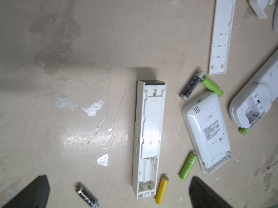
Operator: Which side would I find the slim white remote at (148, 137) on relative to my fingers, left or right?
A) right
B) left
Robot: A)
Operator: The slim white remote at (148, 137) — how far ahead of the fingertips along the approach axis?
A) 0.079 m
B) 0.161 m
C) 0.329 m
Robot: A)
